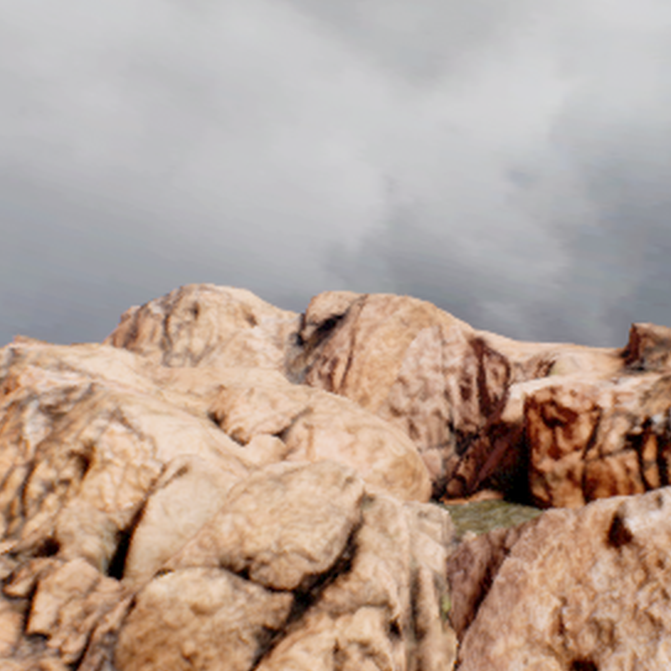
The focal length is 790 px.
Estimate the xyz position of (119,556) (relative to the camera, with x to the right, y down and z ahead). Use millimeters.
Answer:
(-4333, 4639, 17342)

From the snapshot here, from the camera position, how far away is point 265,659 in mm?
11525

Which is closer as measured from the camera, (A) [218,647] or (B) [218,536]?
(A) [218,647]

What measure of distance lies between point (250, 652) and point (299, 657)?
1128 millimetres

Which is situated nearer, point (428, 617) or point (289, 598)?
point (289, 598)

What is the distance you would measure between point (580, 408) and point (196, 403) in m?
36.9

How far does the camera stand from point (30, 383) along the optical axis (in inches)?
2730

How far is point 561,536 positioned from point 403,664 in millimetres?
3442

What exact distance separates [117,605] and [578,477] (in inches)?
2354

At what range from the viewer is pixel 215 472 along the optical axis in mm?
16844

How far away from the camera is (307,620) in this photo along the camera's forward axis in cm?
1177

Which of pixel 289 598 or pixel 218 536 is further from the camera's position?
pixel 218 536

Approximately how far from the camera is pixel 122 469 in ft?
187

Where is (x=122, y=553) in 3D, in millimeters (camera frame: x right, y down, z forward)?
(-4294, 4601, 17383)

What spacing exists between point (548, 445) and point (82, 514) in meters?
60.9

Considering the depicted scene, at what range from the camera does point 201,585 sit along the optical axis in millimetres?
12382

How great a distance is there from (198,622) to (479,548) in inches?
196

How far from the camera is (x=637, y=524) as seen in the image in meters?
12.3

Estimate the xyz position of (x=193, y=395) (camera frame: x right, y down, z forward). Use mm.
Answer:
(-13378, 6188, 81191)

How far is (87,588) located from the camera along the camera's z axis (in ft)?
46.4

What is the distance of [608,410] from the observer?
67645 mm
